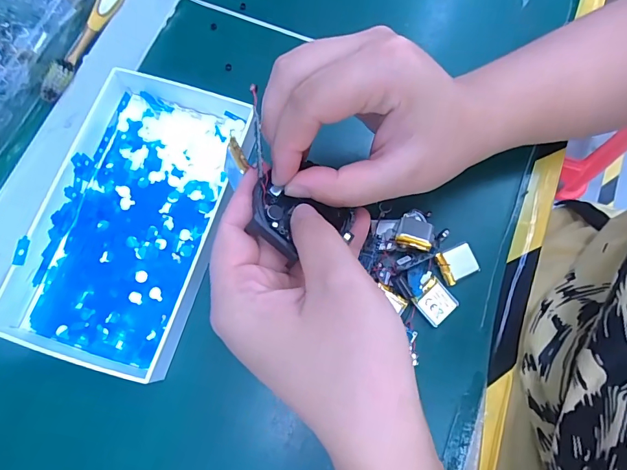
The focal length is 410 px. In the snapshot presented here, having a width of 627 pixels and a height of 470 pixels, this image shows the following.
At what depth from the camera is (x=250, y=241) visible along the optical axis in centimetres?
18.5

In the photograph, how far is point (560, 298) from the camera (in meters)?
0.31

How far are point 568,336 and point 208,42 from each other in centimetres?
33.9

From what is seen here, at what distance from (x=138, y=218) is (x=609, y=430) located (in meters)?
0.29

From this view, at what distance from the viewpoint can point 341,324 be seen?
0.15 m

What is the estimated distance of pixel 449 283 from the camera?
25.4 centimetres

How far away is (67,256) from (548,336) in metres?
0.34

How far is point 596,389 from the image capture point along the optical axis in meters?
0.23

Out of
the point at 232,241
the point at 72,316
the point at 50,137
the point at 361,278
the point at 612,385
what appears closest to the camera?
the point at 361,278

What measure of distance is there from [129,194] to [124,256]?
1.59 inches

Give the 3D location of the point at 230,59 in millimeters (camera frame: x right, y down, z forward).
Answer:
(-61, -129, 299)

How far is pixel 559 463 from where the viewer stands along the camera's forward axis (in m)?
0.23

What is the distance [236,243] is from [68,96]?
0.21 meters

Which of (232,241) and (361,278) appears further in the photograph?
(232,241)

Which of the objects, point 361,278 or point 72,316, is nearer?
point 361,278

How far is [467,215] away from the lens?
0.27m

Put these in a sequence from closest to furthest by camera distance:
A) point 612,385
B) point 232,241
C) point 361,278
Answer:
point 361,278 < point 232,241 < point 612,385

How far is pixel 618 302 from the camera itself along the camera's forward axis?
22.5cm

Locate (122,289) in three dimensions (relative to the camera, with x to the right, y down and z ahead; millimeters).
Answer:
(-117, 34, 250)

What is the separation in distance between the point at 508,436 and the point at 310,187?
295mm

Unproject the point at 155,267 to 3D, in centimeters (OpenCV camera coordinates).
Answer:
(-9.8, 2.0, 25.4)

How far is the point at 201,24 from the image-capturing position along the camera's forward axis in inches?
12.11

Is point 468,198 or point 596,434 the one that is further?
point 468,198
